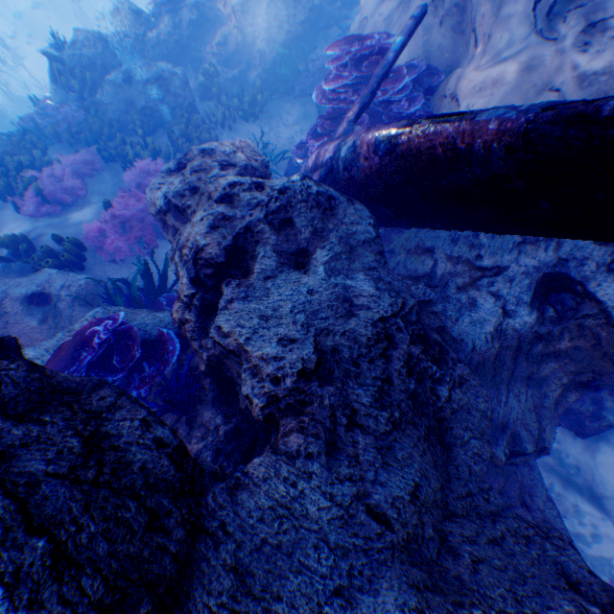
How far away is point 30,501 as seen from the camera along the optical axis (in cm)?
123

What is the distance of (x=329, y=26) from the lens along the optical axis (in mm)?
10648

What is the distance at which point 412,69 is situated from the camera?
210 inches

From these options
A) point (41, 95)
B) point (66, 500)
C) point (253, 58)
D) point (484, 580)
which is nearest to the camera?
point (66, 500)

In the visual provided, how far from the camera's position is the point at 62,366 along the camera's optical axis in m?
3.18

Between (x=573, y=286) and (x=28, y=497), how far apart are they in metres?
4.18

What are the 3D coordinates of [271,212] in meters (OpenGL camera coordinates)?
(-0.35, 0.92, -2.98)

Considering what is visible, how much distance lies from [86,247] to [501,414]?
7.84 m

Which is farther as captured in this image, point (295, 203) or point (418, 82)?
point (418, 82)

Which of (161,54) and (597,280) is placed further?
(161,54)

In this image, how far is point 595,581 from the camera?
77.9 inches

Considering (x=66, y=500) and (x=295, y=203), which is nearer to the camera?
(x=66, y=500)

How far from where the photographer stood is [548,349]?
126 inches

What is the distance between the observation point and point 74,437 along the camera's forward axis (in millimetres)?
1518

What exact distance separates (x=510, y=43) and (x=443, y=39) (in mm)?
2240

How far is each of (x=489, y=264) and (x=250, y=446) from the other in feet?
10.0

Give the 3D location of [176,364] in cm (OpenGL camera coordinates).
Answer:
(-159, -69, -374)

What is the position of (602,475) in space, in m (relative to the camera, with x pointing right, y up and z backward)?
(4.47, -2.55, -4.65)

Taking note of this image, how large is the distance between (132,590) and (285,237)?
2548 millimetres

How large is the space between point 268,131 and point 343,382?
9.63 m

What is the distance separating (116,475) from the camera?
1.49m

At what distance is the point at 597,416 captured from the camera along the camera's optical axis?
4.56 meters

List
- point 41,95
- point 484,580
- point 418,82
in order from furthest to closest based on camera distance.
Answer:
point 41,95 → point 418,82 → point 484,580
